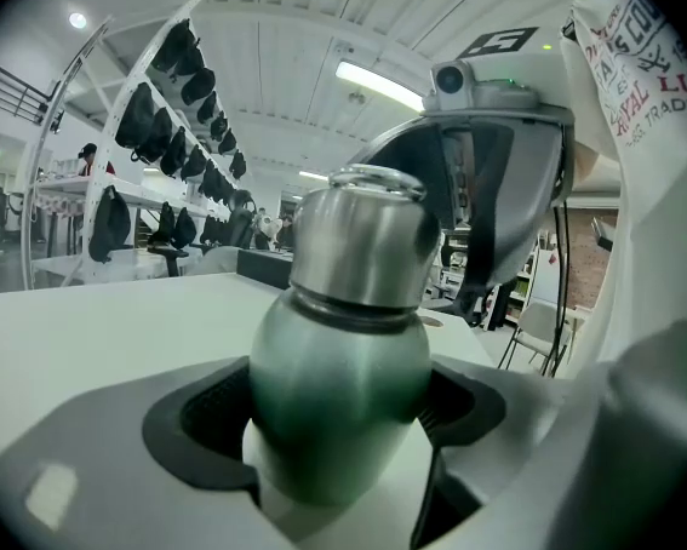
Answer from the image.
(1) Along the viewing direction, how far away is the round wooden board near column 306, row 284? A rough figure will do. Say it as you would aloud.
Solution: Not found.
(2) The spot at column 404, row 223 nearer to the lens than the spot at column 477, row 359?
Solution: Yes.
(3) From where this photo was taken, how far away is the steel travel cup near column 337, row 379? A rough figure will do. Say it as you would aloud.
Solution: Three inches.
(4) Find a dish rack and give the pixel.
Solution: Can't see any dish rack.
